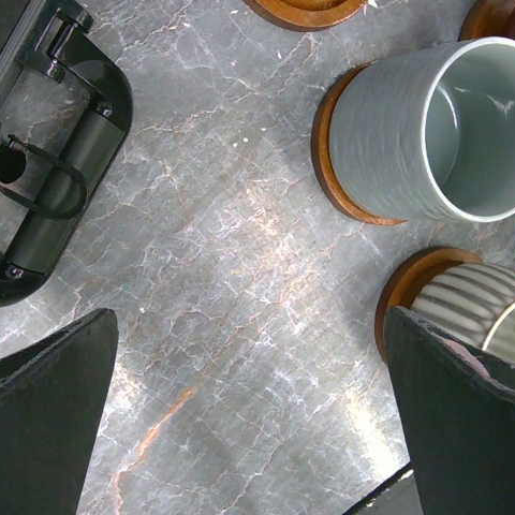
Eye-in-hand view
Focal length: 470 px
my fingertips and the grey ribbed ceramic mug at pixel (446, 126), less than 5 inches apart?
no

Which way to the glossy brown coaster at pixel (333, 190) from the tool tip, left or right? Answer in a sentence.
The lateral correction needed for the glossy brown coaster at pixel (333, 190) is to the right.

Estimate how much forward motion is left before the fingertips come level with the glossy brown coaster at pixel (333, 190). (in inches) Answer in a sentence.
The approach-axis offset between the TCP and the glossy brown coaster at pixel (333, 190) is 5.7 inches.

